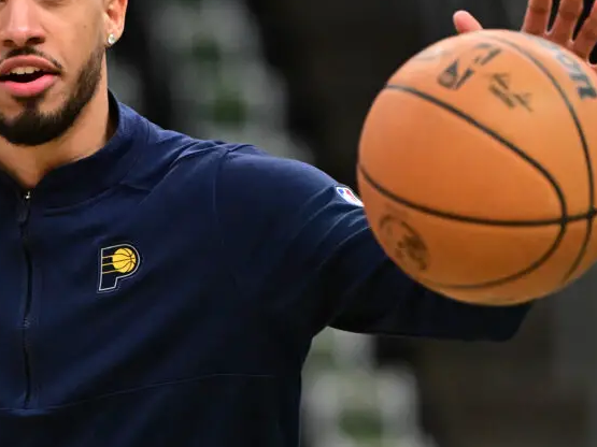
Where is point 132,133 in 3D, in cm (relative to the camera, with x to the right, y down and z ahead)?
(-27, -15, 595)

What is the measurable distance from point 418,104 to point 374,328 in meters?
0.59

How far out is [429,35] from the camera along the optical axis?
73.4ft

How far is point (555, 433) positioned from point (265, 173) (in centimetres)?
1226

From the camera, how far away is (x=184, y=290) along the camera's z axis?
567cm

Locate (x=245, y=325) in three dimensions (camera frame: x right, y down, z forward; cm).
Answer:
(-8, 16, 563)

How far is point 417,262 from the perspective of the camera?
4.97 m

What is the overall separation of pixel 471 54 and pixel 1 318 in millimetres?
1096

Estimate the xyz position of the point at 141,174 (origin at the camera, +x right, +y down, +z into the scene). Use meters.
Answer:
(-0.25, -0.08, 5.88)

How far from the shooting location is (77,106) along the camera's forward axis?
5.75m

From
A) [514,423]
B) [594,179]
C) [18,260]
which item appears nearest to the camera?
[594,179]

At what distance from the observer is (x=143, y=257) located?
5739 mm

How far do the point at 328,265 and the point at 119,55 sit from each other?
621 inches

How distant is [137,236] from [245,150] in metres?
0.25

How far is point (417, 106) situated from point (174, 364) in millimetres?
855

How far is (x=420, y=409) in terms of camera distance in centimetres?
1595

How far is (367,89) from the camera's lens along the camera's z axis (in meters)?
22.6

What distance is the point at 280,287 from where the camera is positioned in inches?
220

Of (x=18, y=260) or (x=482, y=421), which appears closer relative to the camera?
(x=18, y=260)

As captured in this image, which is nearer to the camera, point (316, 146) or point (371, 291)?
point (371, 291)

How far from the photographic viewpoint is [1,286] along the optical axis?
19.0ft

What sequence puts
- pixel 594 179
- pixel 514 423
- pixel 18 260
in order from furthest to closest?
pixel 514 423
pixel 18 260
pixel 594 179

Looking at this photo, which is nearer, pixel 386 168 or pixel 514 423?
pixel 386 168
